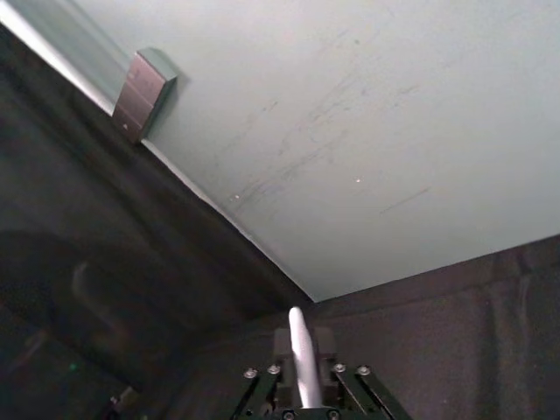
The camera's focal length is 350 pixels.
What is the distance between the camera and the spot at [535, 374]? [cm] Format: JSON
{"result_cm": 24.7}
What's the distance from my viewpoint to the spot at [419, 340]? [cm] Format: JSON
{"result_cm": 34.3}
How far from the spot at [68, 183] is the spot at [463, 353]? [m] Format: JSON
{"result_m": 0.935}
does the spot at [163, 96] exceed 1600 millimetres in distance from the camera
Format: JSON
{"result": false}
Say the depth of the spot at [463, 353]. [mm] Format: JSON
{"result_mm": 298}
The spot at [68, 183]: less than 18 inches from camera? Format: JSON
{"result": false}
